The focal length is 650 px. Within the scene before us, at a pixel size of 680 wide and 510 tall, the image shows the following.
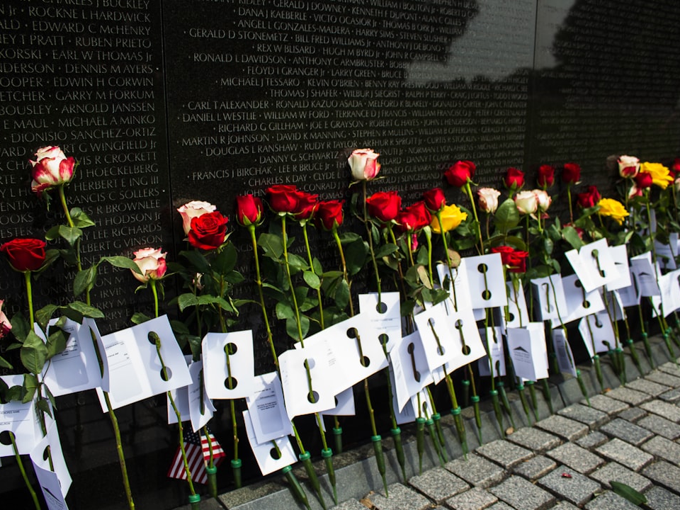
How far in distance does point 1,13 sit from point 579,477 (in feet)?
9.12

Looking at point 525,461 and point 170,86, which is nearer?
point 170,86

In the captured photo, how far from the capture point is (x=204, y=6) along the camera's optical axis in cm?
233

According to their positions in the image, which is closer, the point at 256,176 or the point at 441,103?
the point at 256,176

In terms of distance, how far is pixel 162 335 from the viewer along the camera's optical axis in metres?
2.28

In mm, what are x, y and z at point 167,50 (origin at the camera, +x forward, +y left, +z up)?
(2265, 600, 711)

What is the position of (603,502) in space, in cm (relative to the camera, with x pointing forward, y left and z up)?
(262, -106, -99)

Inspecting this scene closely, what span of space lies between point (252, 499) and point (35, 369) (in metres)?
0.94

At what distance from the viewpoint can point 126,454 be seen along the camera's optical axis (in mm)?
2419

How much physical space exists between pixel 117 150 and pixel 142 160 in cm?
9

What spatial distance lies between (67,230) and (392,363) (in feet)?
4.54

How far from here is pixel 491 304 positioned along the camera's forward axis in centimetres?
312

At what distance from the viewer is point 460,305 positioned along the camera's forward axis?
9.90ft

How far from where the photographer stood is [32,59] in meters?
2.03

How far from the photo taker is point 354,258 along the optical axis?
2.76 meters

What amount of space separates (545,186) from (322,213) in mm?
1513

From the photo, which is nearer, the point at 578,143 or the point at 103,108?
the point at 103,108

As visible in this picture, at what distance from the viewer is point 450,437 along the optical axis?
307 centimetres

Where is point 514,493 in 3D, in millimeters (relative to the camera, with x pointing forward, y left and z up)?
(2694, -718, -981)

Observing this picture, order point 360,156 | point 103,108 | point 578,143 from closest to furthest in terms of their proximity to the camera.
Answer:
point 103,108 → point 360,156 → point 578,143

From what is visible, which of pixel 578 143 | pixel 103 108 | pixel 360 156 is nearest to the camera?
pixel 103 108

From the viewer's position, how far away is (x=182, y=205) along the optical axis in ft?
7.82

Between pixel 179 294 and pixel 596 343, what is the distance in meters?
2.44
